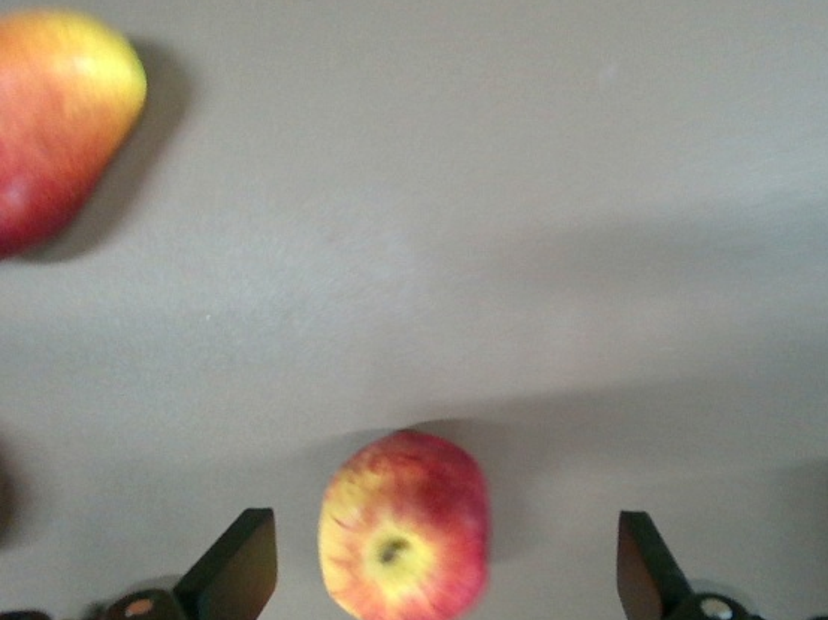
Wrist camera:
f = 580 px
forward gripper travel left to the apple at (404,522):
4 cm
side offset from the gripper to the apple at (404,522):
left: 2 cm
